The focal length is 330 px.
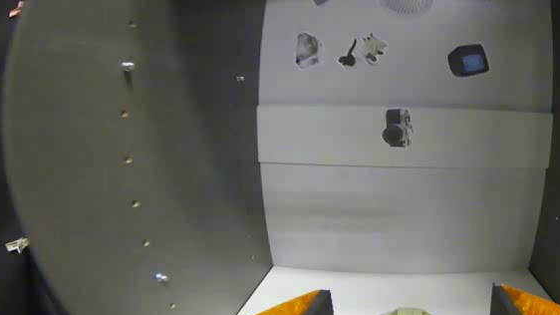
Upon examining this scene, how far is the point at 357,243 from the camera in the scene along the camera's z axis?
1.258 ft

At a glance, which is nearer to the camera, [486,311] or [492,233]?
[486,311]

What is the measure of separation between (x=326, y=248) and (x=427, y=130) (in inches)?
8.28

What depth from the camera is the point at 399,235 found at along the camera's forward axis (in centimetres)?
36.4

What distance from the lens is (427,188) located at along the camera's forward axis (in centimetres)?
34.0

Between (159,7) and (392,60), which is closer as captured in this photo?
(159,7)

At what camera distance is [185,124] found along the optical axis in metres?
0.27

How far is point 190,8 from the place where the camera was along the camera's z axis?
242 millimetres

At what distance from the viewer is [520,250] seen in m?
0.31

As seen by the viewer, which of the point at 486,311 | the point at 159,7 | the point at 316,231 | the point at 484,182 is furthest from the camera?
the point at 316,231

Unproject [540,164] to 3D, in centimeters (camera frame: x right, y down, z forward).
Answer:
(29.1, 1.1, 28.5)

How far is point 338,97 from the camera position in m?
0.36

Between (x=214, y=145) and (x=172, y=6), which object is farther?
(x=214, y=145)

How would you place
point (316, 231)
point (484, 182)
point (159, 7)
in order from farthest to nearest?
point (316, 231) > point (484, 182) > point (159, 7)

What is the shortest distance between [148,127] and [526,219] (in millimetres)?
410

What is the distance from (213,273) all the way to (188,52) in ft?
0.73

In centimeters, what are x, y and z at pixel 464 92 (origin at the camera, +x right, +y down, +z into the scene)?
(19.6, -8.5, 30.7)

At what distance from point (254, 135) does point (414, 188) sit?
0.654 feet

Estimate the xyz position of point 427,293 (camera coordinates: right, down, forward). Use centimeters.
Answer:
(15.7, 18.4, 32.0)

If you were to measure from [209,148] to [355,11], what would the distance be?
0.762ft

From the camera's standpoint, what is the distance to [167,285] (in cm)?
22.9

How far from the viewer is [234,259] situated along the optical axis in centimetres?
33.7

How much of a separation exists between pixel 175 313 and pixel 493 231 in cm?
36.0
